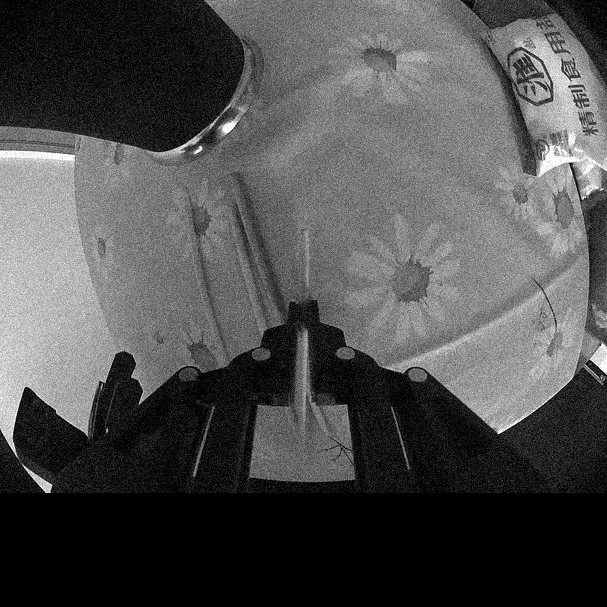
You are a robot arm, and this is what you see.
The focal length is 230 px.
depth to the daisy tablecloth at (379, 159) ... 10.9 cm
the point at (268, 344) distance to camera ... 8.7 cm
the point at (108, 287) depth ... 18.3 cm
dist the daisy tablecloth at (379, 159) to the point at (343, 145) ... 2.0 cm
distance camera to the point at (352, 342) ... 12.6 cm
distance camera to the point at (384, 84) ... 10.1 cm
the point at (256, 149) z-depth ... 12.5 cm
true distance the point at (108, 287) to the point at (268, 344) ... 21.6 cm
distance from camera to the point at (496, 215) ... 9.5 cm
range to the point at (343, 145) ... 11.3 cm
